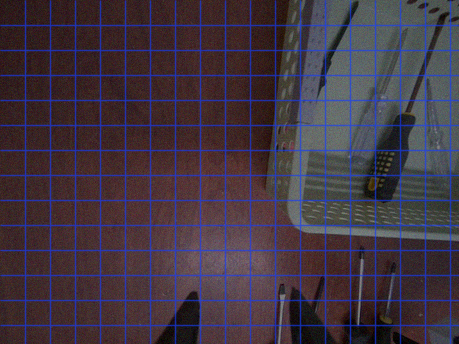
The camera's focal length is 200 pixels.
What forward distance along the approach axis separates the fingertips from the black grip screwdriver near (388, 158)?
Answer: Approximately 144 mm
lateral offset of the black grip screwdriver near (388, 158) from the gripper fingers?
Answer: 155 mm right
